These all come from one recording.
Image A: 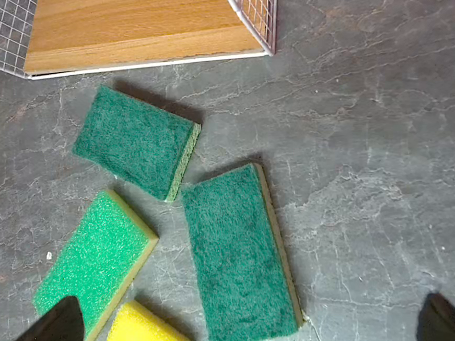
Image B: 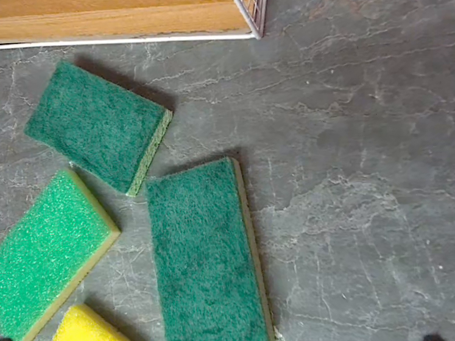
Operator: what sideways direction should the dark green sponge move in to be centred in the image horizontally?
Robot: Right.
